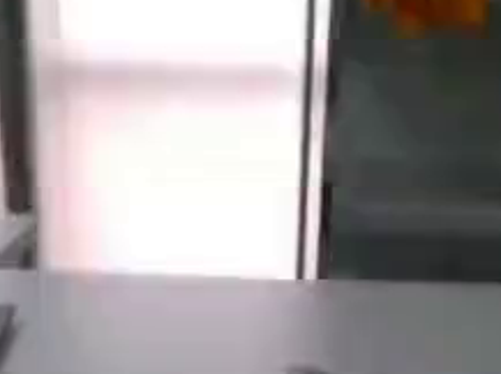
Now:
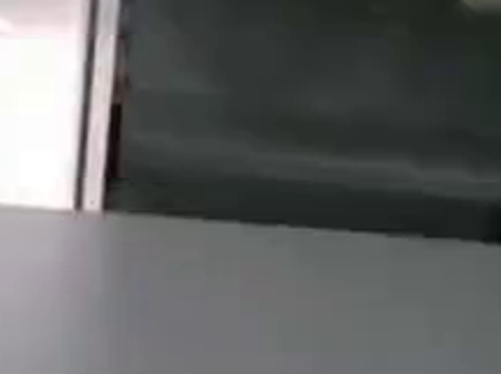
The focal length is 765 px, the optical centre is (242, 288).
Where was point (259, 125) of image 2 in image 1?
[469, 185]
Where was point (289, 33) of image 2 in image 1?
[497, 92]
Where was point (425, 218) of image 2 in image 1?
out of view
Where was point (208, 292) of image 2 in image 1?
[395, 344]
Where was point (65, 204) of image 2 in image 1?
[292, 269]
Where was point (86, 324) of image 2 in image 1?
[290, 372]
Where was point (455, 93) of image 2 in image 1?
out of view
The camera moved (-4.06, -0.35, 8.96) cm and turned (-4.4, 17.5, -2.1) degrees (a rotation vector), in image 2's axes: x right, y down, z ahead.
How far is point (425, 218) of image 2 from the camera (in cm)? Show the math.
Match in image 1: out of view, so can't triangulate
Estimated depth ≈ 166.9 cm
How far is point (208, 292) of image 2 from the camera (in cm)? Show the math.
Match in image 1: (395, 344)
Lens distortion: small
Corrected for the turn = (395, 344) rotated by (4.4, -17.5, 2.1) degrees = (158, 286)
Disparity in x = 158 - 208 = -50 px
Pixels from centre = 158 - 242 = -84 px
Depth = (focal length × move right - pixels from centre × move ahead) / disparity = (765 × (-4.06) - (-84) × 8.96) / (-50) = (-3105.9 - (-752.64)) / (-50) = -2353.26 / (-50) = 47.1 cm
